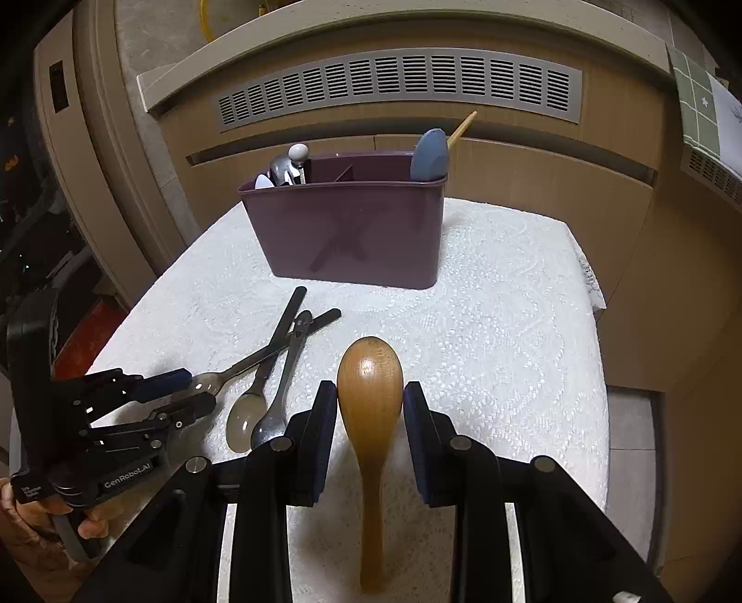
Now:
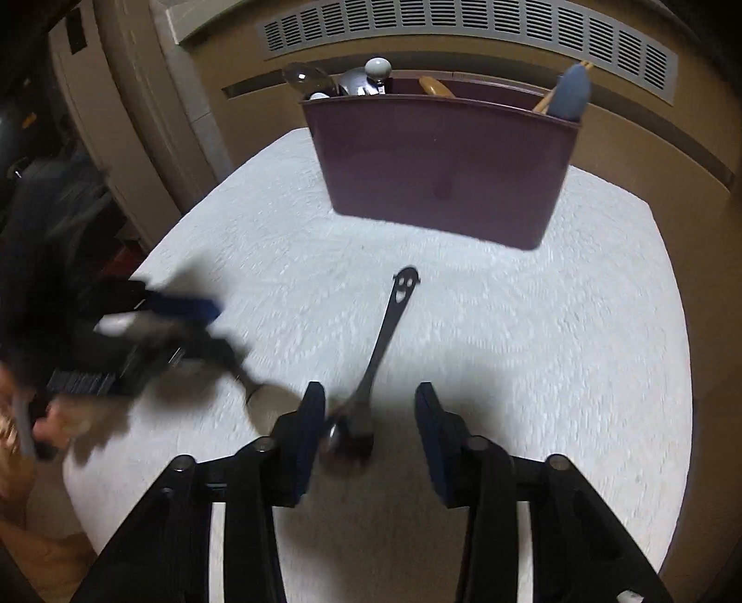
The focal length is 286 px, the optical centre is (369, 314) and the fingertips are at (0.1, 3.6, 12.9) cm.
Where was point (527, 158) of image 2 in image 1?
[404, 219]
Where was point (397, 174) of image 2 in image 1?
[313, 244]
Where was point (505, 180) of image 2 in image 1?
[391, 239]
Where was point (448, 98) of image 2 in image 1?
[339, 184]
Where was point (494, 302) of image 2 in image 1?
[388, 335]
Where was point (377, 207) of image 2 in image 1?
[304, 269]
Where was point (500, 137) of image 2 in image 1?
[380, 207]
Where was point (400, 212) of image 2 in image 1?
[321, 271]
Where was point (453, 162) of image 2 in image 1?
[354, 228]
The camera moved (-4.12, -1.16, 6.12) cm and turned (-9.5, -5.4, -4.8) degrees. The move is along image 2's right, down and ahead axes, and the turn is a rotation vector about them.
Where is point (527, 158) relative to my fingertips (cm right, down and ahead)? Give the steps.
Same point in image 1: (404, 219)
Lens distortion: too large to triangulate
Depth by eye ≈ 13.0 cm
Right of the camera ≈ 9.2 cm
Down from the camera ≈ -9.1 cm
Offset = (right, down, depth) - fingertips = (9.2, -9.1, 13.0) - (0.1, 3.6, 12.9) = (9.1, -12.7, 0.1) cm
Would closing now pinch that exact spot? no
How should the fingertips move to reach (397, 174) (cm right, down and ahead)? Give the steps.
Same point in image 1: (313, 244)
Lens distortion: too large to triangulate
Depth by eye ≈ 17.9 cm
Right of the camera ≈ 1.9 cm
Down from the camera ≈ -9.6 cm
Offset = (right, down, depth) - fingertips = (1.9, -9.6, 17.9) - (0.1, 3.6, 12.9) = (1.8, -13.2, 5.0) cm
Would closing now pinch that exact spot? no
